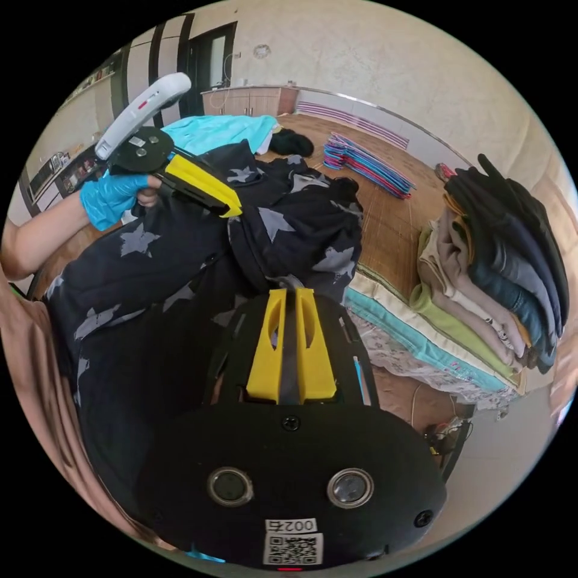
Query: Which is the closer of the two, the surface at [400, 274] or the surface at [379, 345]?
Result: the surface at [400, 274]
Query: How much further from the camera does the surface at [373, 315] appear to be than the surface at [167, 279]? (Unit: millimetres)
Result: 83 millimetres
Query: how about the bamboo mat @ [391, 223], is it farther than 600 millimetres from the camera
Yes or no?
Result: no
